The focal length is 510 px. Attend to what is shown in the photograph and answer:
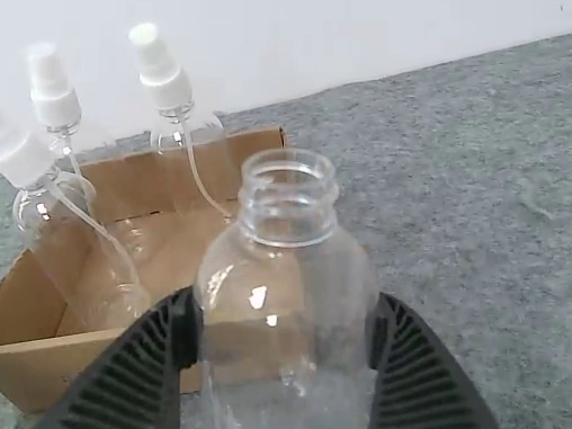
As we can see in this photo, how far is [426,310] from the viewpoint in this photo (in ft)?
0.889

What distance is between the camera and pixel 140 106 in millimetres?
470

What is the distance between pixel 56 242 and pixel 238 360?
173 mm

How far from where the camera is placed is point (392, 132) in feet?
1.334

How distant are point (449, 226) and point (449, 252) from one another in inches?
0.87

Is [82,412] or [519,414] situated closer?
[82,412]

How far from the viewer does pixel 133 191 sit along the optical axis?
36.0 centimetres

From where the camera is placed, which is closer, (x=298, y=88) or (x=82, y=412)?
(x=82, y=412)

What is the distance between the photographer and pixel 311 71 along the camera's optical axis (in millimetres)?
469

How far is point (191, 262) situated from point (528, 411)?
20.7 centimetres

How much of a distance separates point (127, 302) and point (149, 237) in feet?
0.192

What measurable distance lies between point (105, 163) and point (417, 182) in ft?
0.704

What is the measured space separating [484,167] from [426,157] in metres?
0.042

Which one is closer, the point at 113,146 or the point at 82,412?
the point at 82,412

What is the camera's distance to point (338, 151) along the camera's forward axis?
1.316ft

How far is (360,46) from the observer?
1.508ft

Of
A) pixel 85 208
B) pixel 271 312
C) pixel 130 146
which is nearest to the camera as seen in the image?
pixel 271 312

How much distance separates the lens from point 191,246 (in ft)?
1.131

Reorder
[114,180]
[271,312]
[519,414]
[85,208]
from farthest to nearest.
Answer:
[114,180] → [85,208] → [519,414] → [271,312]

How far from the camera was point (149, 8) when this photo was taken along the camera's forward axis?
16.44 inches

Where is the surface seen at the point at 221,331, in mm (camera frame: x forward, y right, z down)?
(119, -15, 27)

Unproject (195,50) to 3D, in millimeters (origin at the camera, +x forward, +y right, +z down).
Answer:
(444, -80, -145)

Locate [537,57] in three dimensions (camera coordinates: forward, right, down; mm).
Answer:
(453, 226, -141)
